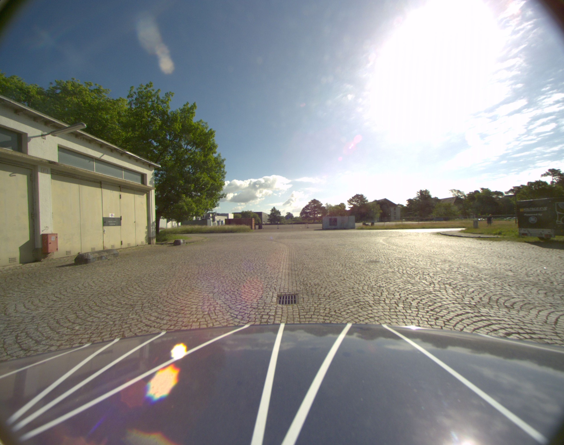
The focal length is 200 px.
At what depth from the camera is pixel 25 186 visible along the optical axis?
732 centimetres

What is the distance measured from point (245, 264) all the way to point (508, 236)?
18.1m

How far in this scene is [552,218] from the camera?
1006 cm

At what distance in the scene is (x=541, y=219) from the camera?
10.4 metres

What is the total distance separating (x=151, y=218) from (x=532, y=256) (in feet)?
65.5

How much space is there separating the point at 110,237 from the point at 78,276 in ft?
17.9

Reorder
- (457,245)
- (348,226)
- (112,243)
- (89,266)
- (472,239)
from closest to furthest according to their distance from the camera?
(89,266)
(112,243)
(457,245)
(472,239)
(348,226)

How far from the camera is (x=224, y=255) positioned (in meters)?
9.80

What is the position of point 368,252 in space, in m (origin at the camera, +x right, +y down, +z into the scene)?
(4.29, 1.41, 9.96)

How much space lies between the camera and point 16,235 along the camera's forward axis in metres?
7.09

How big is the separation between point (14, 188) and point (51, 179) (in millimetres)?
1225

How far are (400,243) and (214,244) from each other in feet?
44.3

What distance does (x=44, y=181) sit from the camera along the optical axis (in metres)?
7.79

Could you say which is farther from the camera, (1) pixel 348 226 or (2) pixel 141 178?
(1) pixel 348 226

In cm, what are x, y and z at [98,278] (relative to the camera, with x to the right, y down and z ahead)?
(-544, 160, 585)

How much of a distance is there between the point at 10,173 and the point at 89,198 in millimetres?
2750

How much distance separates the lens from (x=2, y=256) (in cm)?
671

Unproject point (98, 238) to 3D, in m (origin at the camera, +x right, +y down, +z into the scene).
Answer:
(-9.38, 0.68, 10.04)

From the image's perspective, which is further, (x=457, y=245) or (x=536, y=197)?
(x=536, y=197)

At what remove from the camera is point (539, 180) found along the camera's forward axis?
5606 centimetres

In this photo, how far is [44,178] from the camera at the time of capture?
25.5 feet

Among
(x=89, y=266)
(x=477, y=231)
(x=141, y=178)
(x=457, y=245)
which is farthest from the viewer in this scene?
(x=477, y=231)

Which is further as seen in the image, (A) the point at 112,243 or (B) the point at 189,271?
(A) the point at 112,243
